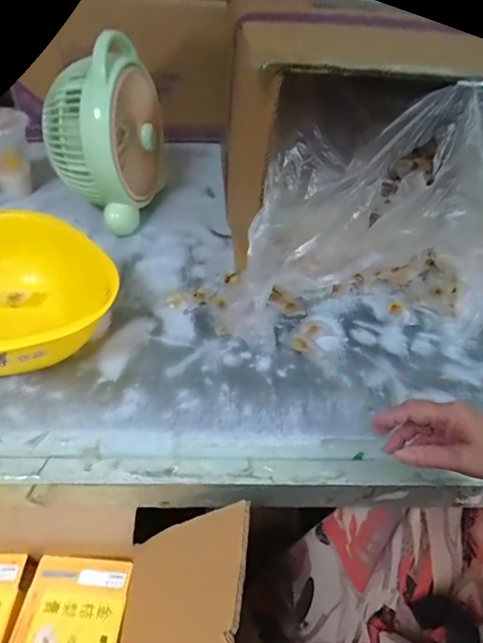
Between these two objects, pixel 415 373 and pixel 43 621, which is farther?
pixel 415 373

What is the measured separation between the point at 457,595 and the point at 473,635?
84 mm

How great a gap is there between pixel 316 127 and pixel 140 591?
22.12 inches

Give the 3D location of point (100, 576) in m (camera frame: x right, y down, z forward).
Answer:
(-0.153, 0.278, 0.481)

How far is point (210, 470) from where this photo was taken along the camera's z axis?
430mm

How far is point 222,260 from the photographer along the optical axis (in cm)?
65.6

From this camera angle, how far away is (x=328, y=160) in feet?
1.77

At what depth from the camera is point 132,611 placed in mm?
458

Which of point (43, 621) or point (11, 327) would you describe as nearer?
point (43, 621)

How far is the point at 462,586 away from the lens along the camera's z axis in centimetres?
45.0

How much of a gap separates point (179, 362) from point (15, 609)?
30.4 centimetres

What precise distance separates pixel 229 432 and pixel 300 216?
273 mm

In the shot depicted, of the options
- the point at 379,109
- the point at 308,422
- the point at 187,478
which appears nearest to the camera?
the point at 187,478

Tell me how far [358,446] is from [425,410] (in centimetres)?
10.2

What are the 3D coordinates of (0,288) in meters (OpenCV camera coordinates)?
(-0.296, -0.041, 0.541)

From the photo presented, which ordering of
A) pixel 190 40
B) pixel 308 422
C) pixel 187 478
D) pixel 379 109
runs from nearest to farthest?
pixel 187 478
pixel 308 422
pixel 379 109
pixel 190 40

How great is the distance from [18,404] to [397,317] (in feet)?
1.57

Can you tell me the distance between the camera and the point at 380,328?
0.59 m

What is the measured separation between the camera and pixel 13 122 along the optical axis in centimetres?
68.0

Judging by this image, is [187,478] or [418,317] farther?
[418,317]

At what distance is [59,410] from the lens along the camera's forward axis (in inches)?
18.08

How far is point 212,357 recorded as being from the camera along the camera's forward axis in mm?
529

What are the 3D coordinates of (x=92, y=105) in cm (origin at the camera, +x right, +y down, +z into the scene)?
(-19.6, -28.5, 58.0)
